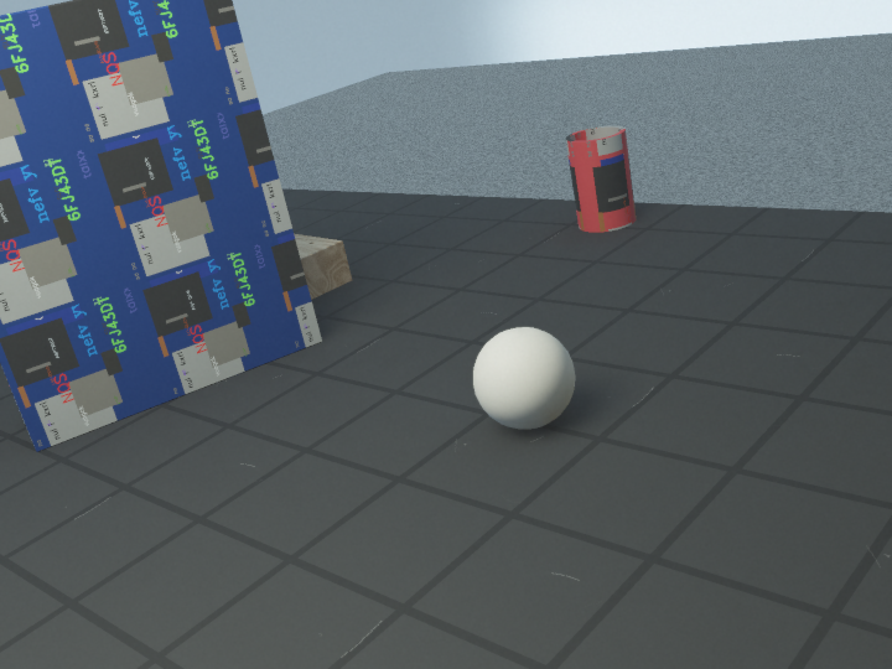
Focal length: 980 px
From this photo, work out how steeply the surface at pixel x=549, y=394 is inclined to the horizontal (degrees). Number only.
90

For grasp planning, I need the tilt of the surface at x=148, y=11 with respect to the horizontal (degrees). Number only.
90

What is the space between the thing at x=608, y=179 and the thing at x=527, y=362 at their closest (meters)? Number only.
0.23

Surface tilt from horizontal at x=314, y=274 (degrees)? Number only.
90

